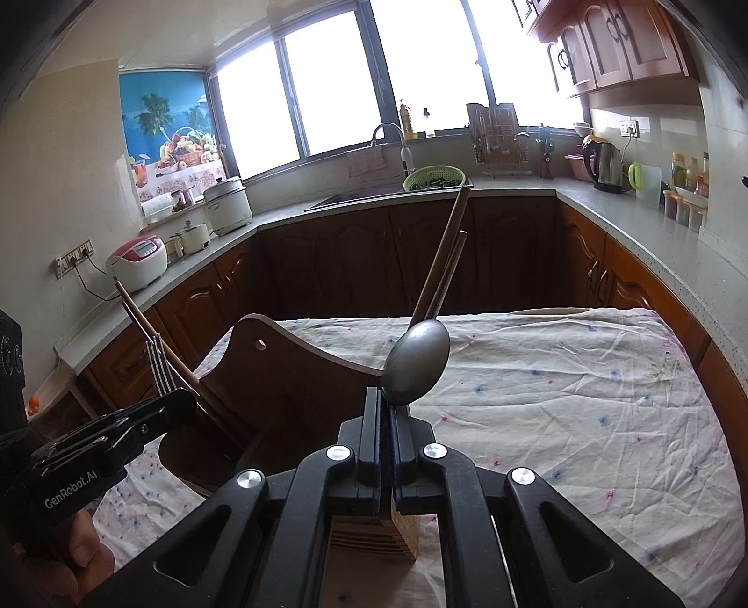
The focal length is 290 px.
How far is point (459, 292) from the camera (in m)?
1.29
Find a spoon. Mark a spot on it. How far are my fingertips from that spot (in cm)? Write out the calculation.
Where the fingertips would meet: pixel (382, 400), depth ≈ 12.9 cm
Spoon: pixel (416, 362), depth ≈ 10.5 cm
Ahead = object depth − fingertip depth = 10.5 − 12.9 = -2.4 cm
Right of the fingertips ≈ 1.2 cm
Down from the fingertips ≈ -2.1 cm
Total distance = √(ahead² + right² + down²) = √((-2.4)² + 1.2² + (-2.1)²) = 3.4 cm
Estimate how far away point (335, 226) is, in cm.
126.1
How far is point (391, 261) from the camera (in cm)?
129.9
